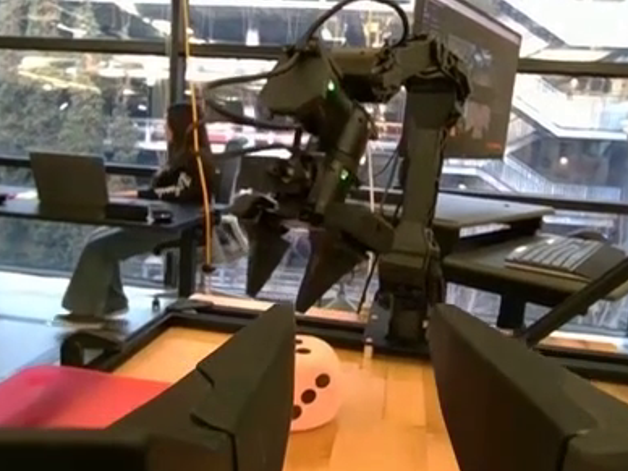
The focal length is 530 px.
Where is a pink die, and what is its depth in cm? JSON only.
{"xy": [318, 368], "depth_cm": 53.0}
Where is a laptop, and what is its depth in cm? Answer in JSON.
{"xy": [70, 175], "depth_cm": 183.6}
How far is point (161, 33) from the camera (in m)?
2.74
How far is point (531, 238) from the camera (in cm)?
121.0
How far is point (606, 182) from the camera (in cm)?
256.2
